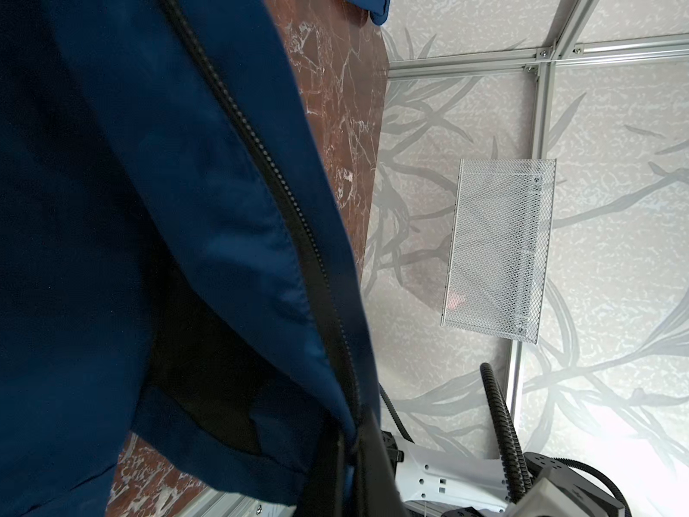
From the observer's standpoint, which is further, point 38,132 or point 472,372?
point 472,372

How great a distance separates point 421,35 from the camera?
68.2 centimetres

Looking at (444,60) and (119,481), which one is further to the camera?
(444,60)

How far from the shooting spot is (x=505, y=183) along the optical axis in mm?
608

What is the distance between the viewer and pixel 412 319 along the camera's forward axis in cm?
75.2

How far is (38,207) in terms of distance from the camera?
0.379 feet

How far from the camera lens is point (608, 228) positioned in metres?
0.637

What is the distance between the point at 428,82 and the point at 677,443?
0.913 metres

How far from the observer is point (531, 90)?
0.696 metres

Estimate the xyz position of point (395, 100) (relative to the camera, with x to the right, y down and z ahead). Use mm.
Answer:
(141, -406, 797)

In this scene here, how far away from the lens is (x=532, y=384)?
662 mm

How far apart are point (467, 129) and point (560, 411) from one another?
0.651 metres

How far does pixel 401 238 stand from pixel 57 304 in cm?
70.6

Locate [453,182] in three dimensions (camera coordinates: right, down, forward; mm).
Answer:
(279, -183, 743)

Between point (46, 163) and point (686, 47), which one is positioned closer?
point (46, 163)

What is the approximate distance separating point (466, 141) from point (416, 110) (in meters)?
0.155

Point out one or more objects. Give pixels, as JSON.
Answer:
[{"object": "dark zipper", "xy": [271, 179]}]

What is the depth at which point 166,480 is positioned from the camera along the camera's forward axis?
23.3cm
